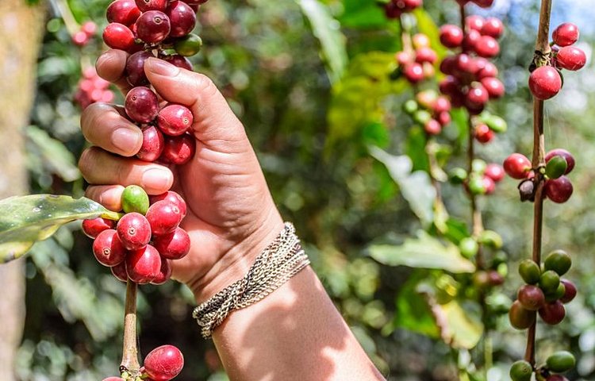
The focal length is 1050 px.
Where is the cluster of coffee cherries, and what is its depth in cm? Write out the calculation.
Position in the image: (141, 236)
Edges: (100, 263), (186, 209)
Size in pixels = sqrt((186 - 100)^2 + (263 - 209)^2) = 102 px
Real size: about 4.4 cm
Depth = focal length * real size / size in pixels = 1050 * 4.4 / 102 = 45.3 cm
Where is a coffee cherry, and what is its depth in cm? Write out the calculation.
Position in the image: (109, 248)
Edges: (103, 231), (114, 265)
Size in pixels = sqrt((114 - 103)^2 + (265 - 231)^2) = 36 px
Real size: about 1.6 cm
Depth = focal length * real size / size in pixels = 1050 * 1.6 / 36 = 46.7 cm
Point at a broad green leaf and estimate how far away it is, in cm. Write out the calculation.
Position in the image: (423, 255)
Edges: (369, 248), (472, 263)
Size in pixels = sqrt((472 - 369)^2 + (263 - 248)^2) = 104 px
Real size: about 6.7 cm
Depth = focal length * real size / size in pixels = 1050 * 6.7 / 104 = 67.6 cm
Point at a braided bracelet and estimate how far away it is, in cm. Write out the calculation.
Position in the image: (255, 280)
Edges: (200, 326), (299, 244)
Size in pixels = sqrt((299 - 200)^2 + (326 - 244)^2) = 129 px
Real size: about 7.0 cm
Depth = focal length * real size / size in pixels = 1050 * 7.0 / 129 = 57.0 cm
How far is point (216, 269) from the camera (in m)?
0.585
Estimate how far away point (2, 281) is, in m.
0.699
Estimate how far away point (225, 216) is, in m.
0.575
